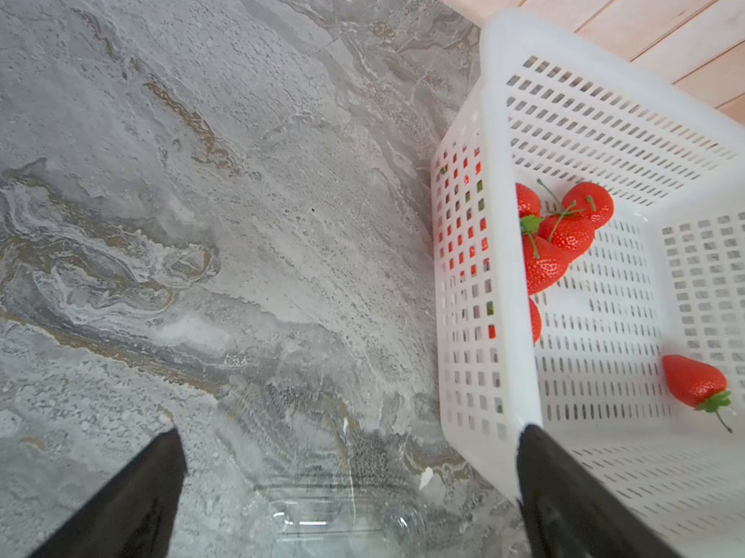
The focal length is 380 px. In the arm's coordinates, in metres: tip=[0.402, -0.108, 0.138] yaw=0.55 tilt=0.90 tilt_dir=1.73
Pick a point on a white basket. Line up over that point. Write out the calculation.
White basket: at (700, 278)
Where the gripper would land: (250, 407)
Gap right in the picture ≈ 0.387 m
Gap up in the picture ≈ 0.088 m
Picture right, in the arm's axes = (cos(yaw), sin(yaw)) = (cos(0.55), sin(0.55)) = (0.853, 0.523)
Picture up, in the arm's axes = (-sin(yaw), cos(yaw)) = (-0.523, 0.853)
Move = gap right × picture right + gap up × picture up = 0.387 × (0.853, 0.523) + 0.088 × (-0.523, 0.853) = (0.284, 0.277) m
Target = tip + move = (0.402, -0.108) + (0.284, 0.277) = (0.686, 0.169) m
Distance to move = √(0.284² + 0.277²) = 0.397 m
Already lined up (within 0.02 m)? 0.397 ≥ 0.02, so no
